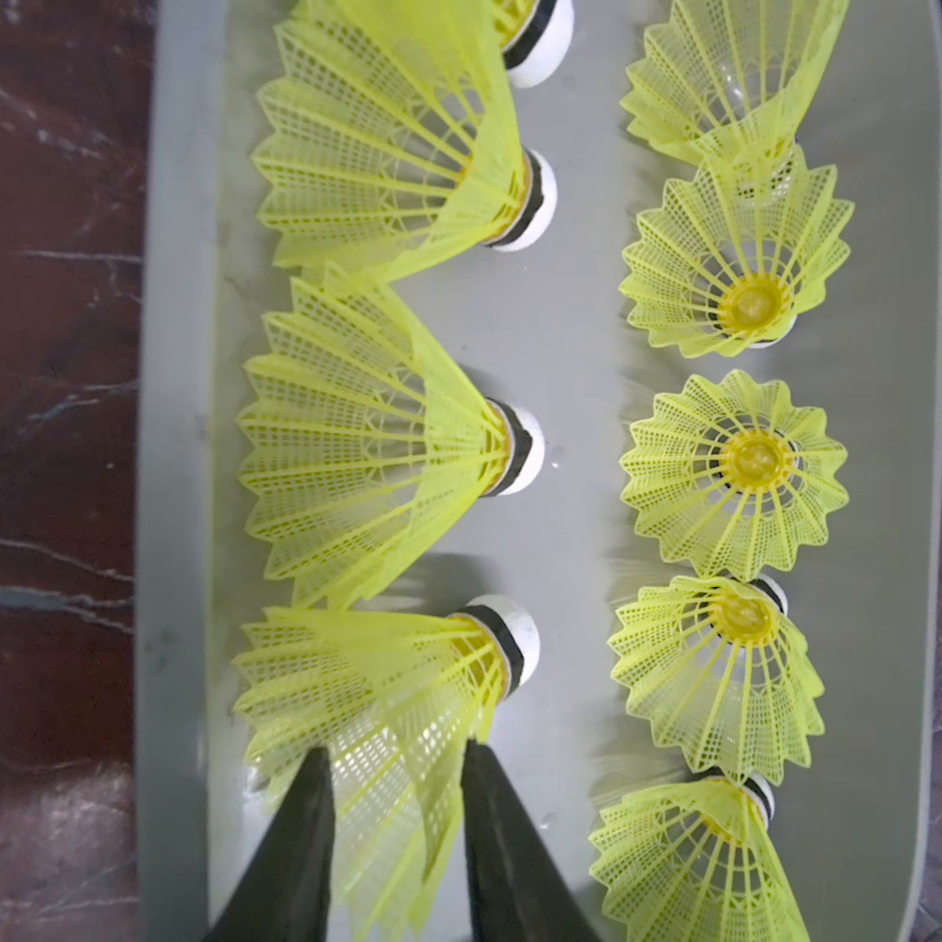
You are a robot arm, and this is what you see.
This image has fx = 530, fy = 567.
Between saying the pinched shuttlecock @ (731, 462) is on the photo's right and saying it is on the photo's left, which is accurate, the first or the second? The first
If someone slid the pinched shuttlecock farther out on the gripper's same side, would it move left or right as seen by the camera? Right
